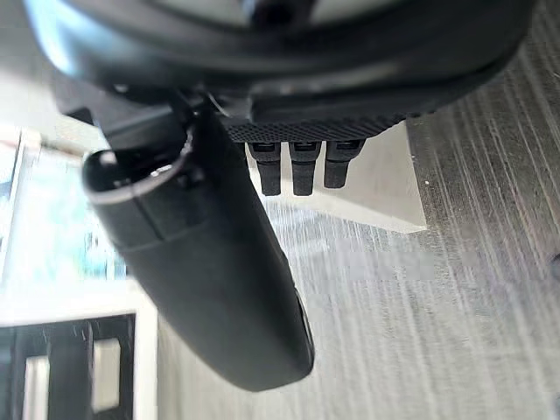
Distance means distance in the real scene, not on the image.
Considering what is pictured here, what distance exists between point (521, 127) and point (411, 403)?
0.621 metres

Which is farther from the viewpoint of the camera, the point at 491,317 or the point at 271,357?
the point at 491,317

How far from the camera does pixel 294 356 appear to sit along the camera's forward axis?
0.217ft

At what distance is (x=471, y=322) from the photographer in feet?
1.725

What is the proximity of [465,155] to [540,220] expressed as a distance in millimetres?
185

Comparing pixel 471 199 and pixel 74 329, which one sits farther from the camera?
pixel 74 329

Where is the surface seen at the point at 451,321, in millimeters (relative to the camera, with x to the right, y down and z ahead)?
(350, 223, 549)

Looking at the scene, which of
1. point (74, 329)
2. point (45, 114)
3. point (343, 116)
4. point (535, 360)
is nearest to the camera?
point (343, 116)

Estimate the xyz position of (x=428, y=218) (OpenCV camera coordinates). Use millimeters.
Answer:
(330, 8, 604)

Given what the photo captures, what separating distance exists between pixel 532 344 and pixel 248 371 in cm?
62.6

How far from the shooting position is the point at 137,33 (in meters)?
0.039

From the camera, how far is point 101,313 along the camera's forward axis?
1359 mm

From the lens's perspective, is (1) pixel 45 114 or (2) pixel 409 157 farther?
(2) pixel 409 157

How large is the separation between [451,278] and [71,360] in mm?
1598

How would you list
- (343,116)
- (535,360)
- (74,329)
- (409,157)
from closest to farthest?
(343,116) < (535,360) < (409,157) < (74,329)

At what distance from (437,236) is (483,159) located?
18.4 cm

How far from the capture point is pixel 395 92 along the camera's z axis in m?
0.051

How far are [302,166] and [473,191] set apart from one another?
55.7 cm

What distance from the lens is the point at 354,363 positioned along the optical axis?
27.10 inches

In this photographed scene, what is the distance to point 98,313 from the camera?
1.349 meters

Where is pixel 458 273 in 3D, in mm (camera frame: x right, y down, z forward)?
(365, 122, 551)

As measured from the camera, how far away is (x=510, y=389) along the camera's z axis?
18.47 inches

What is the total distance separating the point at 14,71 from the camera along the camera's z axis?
0.410 ft
